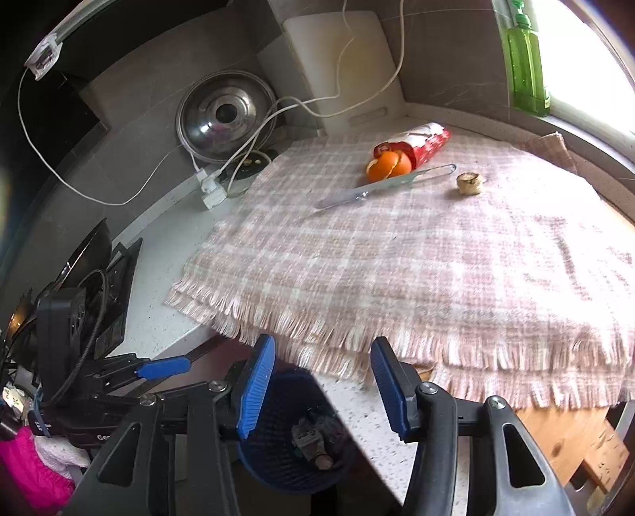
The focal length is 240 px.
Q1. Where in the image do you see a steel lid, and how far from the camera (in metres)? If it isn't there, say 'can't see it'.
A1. x=224, y=115, 0.54 m

